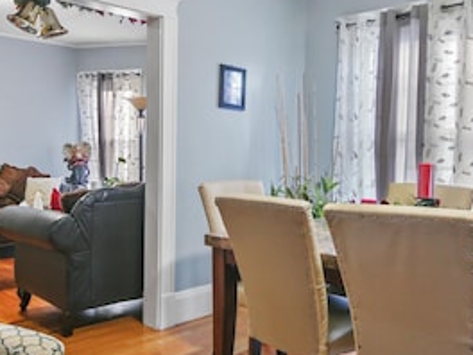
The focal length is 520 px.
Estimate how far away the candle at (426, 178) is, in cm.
223.8
